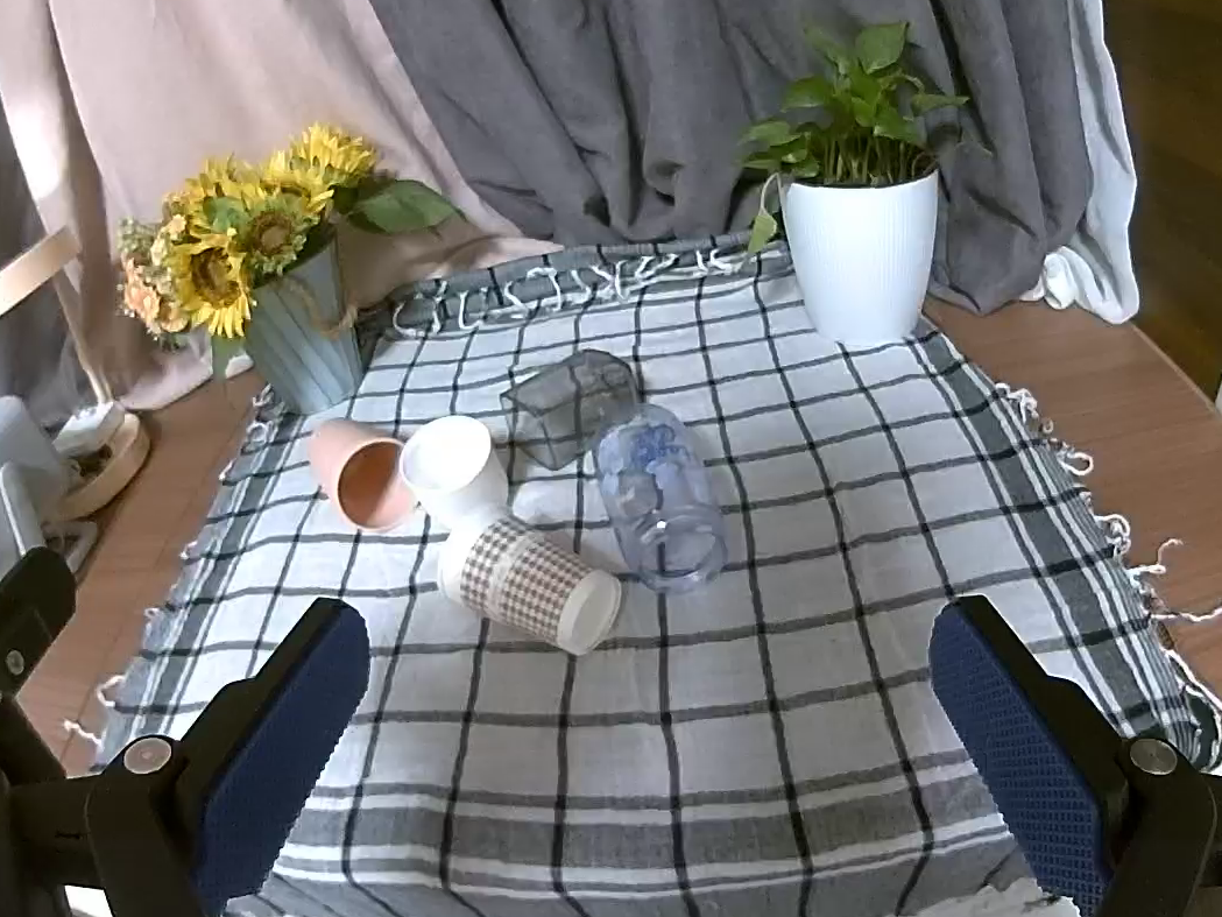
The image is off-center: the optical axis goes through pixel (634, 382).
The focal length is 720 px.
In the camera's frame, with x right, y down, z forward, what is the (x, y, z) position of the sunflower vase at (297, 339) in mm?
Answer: (-336, -59, 630)
